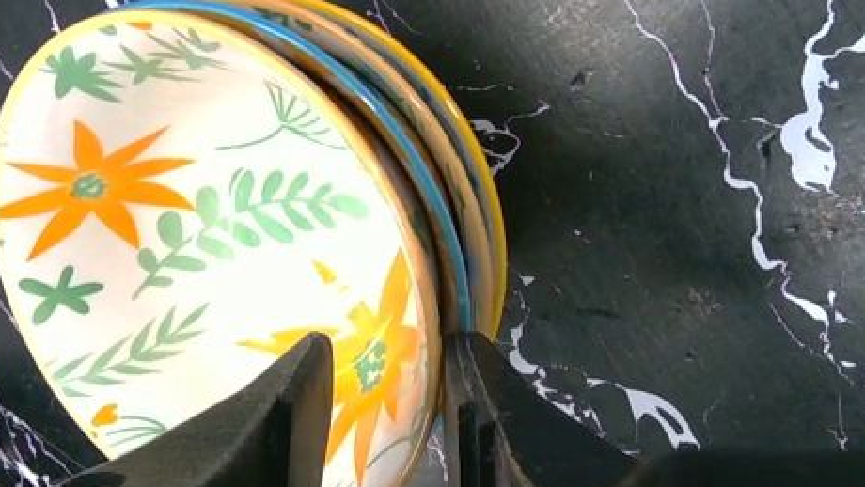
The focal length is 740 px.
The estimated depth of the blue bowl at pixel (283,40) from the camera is 13 cm.
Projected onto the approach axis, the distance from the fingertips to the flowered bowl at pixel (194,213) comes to 6 cm.
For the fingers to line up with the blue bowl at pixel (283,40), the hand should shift 2 cm left.
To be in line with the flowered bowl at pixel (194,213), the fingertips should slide 6 cm left.
